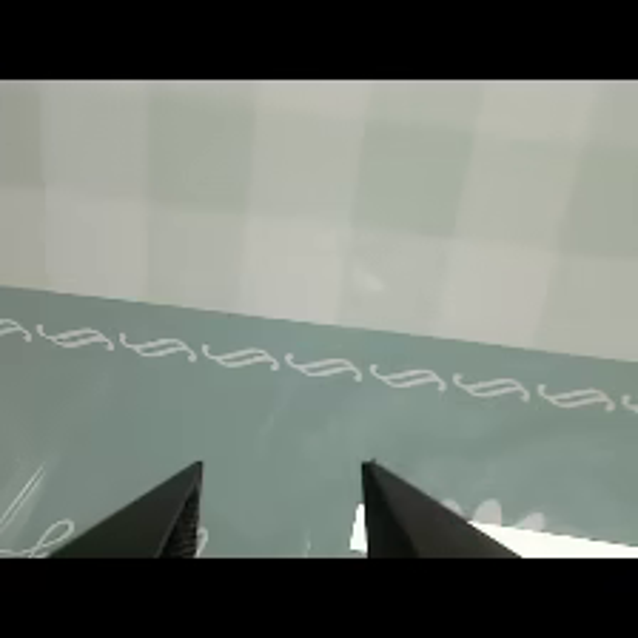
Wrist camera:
depth of the spot at (x=408, y=143) = 24.4 cm
the spot at (x=326, y=178) depth estimate = 25.1 cm
dist the spot at (x=417, y=180) to the spot at (x=95, y=103) = 12.4 cm
sensor-to-spot at (x=294, y=237) distance = 26.0 cm
